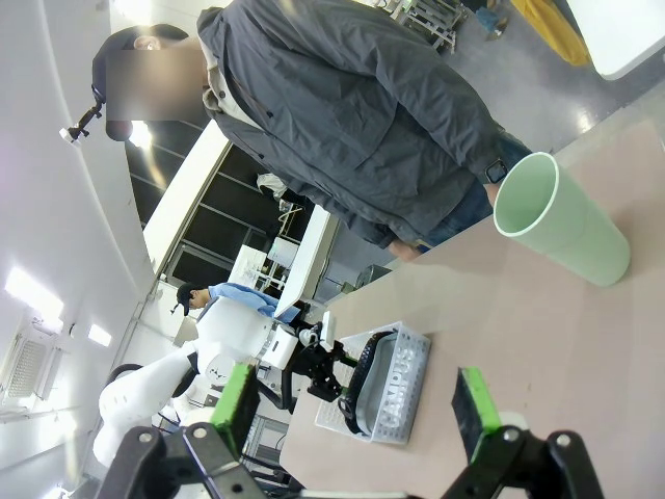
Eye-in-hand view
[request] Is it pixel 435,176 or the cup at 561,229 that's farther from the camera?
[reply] Pixel 435,176
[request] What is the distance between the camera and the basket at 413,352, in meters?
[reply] 0.662m
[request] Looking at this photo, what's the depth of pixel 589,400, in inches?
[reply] 12.5in
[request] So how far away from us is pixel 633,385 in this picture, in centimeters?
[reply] 26.7cm
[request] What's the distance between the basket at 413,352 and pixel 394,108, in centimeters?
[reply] 44.8cm
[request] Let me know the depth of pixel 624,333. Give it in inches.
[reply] 11.9in
